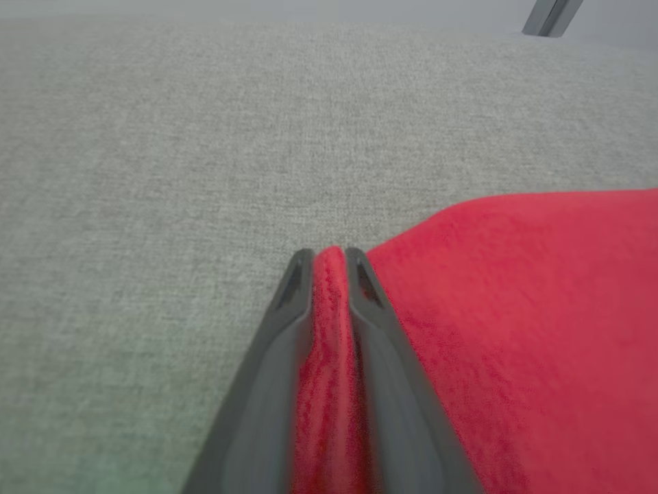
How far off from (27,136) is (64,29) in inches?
3.98

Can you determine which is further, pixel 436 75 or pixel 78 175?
pixel 436 75

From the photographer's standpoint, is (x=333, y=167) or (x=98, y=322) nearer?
(x=98, y=322)

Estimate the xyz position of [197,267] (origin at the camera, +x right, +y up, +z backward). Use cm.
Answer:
(-3.9, -0.6, -10.0)

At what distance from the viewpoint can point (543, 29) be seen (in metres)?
0.448

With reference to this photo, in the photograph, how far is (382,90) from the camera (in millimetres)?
150

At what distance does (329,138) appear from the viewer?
132mm

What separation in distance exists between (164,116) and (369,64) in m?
0.099

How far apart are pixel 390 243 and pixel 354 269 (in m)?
0.020

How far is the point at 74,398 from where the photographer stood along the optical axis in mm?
81

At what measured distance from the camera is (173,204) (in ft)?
0.368

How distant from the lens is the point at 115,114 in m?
0.138

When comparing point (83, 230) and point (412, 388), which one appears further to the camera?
point (83, 230)

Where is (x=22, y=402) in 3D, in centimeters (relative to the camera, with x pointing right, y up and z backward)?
(-7.4, -3.8, -8.0)

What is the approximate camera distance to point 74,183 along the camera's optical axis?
0.116 metres

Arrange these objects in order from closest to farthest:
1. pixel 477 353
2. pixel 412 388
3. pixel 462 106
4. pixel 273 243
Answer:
pixel 412 388 < pixel 477 353 < pixel 273 243 < pixel 462 106

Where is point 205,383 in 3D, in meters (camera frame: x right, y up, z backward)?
(-0.030, -0.033, -0.083)

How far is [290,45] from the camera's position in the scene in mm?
174

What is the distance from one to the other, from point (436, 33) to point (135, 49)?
16.5 centimetres

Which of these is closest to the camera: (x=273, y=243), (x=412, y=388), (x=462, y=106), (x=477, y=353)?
(x=412, y=388)

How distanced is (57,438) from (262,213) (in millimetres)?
77

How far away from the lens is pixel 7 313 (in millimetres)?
91

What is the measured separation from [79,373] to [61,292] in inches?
1.00
